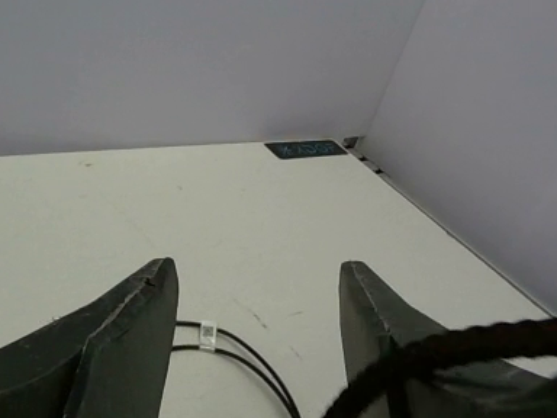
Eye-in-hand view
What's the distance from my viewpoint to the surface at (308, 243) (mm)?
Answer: 502
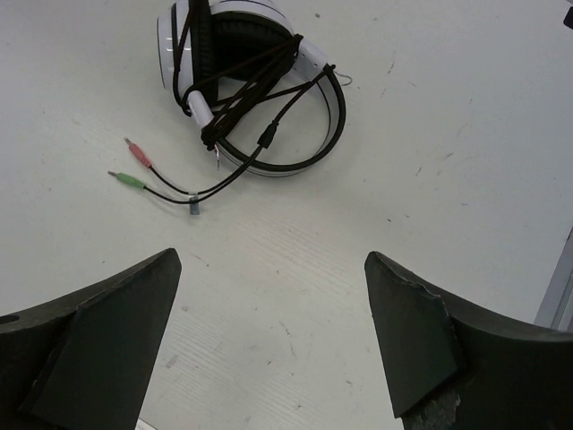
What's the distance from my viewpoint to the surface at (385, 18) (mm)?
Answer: 438
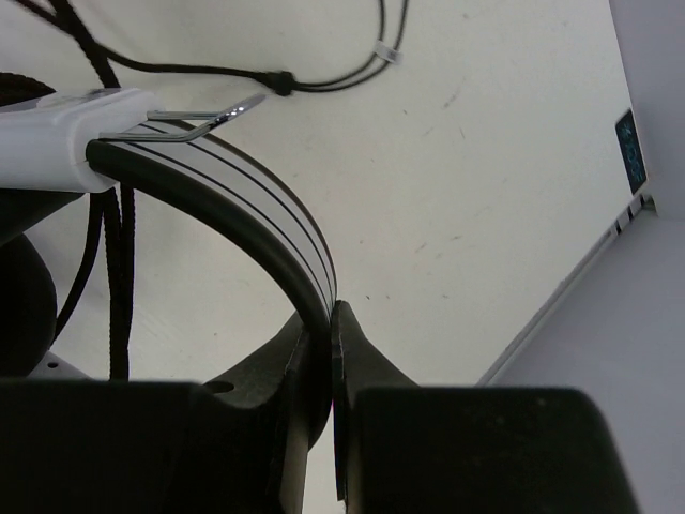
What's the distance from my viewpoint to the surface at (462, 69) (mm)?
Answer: 367
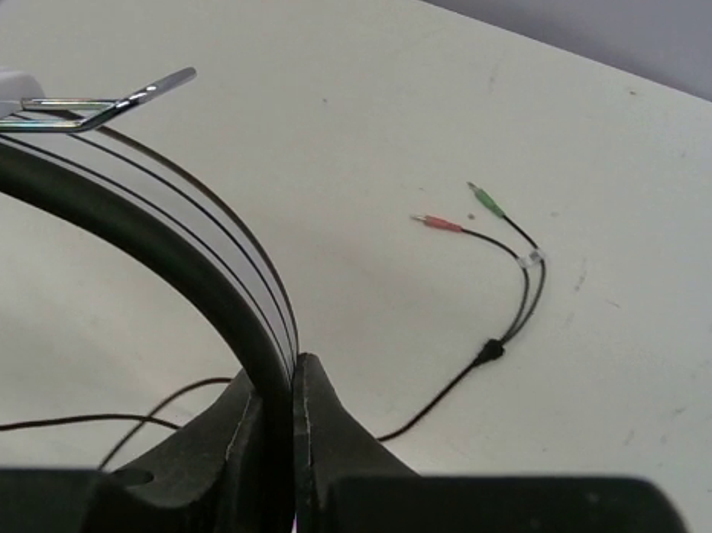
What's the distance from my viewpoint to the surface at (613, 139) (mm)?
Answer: 592
